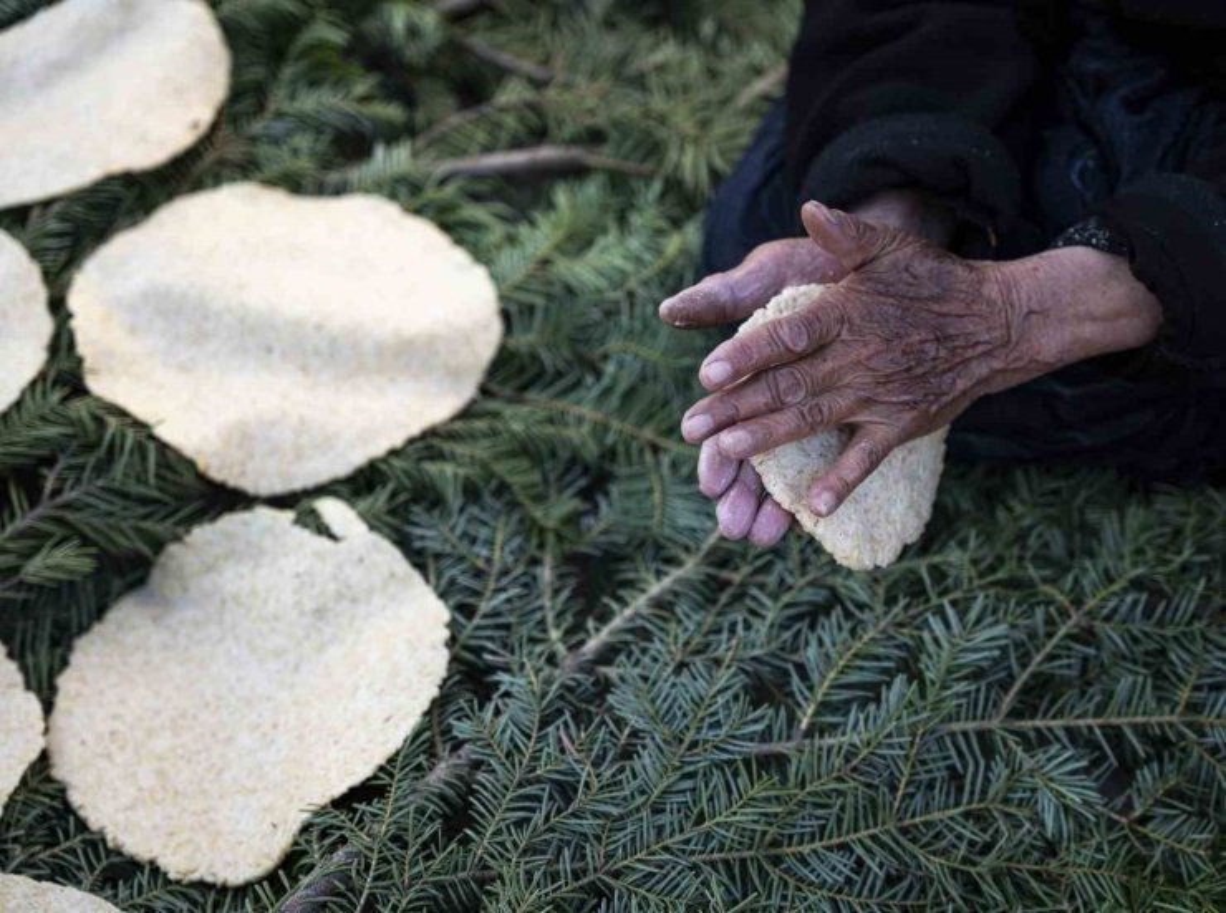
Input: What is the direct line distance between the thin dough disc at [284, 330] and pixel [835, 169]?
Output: approximately 304mm
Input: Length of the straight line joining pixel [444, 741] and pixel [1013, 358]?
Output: approximately 318mm
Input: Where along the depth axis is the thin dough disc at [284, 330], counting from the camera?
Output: approximately 953mm
